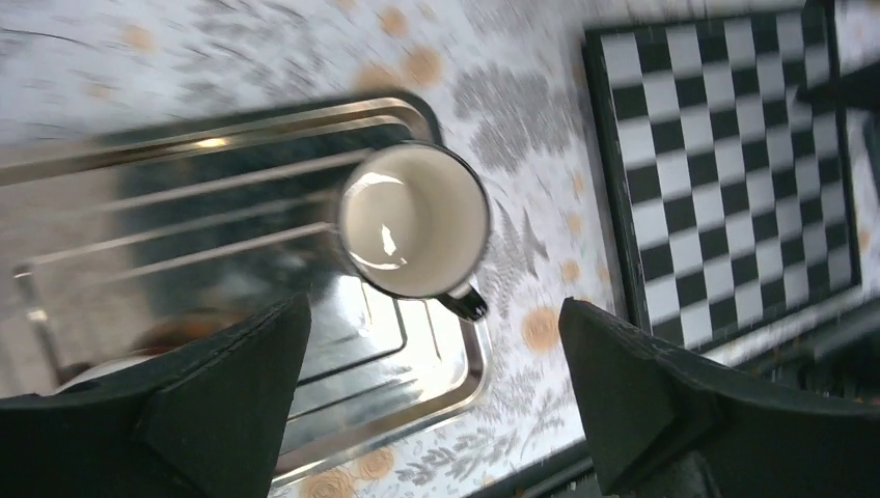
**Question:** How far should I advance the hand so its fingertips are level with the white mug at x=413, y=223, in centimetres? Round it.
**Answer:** Around 16 centimetres to go.

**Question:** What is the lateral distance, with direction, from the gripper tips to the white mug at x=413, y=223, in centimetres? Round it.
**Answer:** Close to 2 centimetres left.

